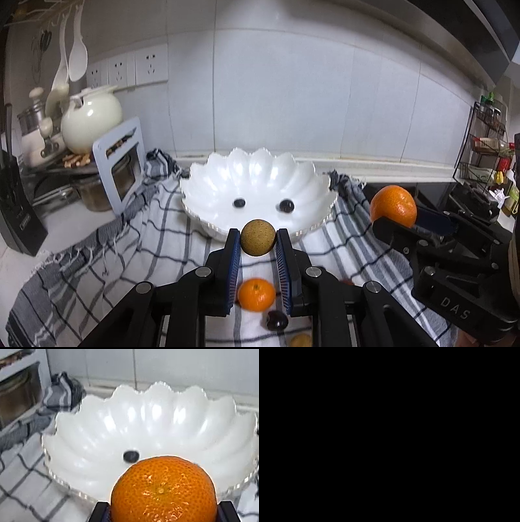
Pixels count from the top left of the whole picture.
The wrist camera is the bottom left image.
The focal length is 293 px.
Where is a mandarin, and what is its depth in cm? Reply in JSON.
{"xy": [163, 514], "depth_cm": 10.4}
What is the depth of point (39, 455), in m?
0.446
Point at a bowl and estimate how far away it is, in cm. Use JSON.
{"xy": [154, 426], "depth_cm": 47.7}
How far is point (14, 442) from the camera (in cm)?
45.6
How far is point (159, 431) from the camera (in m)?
0.473
